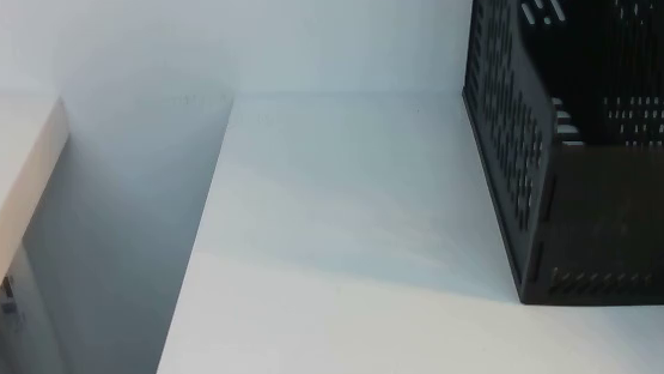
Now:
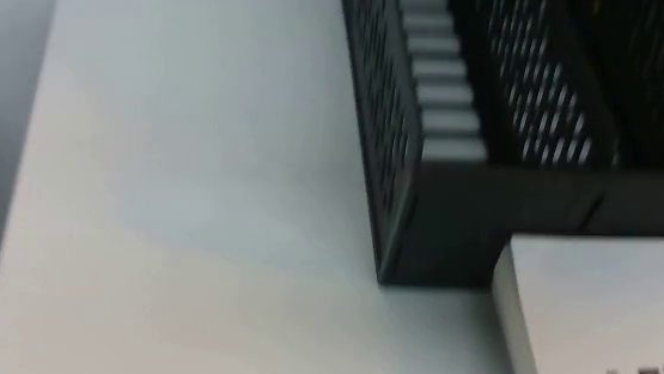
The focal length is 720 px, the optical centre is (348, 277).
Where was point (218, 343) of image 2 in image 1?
[367, 343]
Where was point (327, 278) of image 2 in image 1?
[468, 296]
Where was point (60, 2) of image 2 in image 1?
[228, 120]
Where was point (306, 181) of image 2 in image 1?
[443, 227]
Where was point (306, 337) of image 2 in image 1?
[452, 340]
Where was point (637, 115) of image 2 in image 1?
out of view
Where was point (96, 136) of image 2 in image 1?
[257, 201]
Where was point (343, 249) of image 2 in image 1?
[483, 275]
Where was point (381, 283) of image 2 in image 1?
[522, 301]
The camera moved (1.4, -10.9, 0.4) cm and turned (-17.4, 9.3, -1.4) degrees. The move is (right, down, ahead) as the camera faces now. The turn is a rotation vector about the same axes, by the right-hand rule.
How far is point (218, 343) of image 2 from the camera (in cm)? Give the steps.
Match in image 1: (367, 343)
Lens distortion: small
Without the rotation = (367, 343) rotated by (17.4, -9.3, 1.4) degrees = (249, 120)
Disparity in y = 120 - 343 = -223 px
Pixels from centre = 120 - 277 = -157 px
Depth = (focal length * move down - pixels from centre * move ahead) / disparity = (720 * (-10.9) - (-157) * 0.4) / (-223) = (-7848 - (-62.8)) / (-223) = -7785.2 / (-223) = 34.9 cm
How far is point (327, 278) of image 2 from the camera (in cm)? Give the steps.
Match in image 1: (468, 296)
Lens distortion: small
Without the rotation = (468, 296) rotated by (17.4, -9.3, 1.4) degrees = (354, 75)
Disparity in y = 75 - 278 = -203 px
Pixels from centre = 75 - 277 = -202 px
Depth = (focal length * move down - pixels from centre * move ahead) / disparity = (720 * (-10.9) - (-202) * 0.4) / (-203) = (-7848 - (-80.8)) / (-203) = -7767.2 / (-203) = 38.3 cm
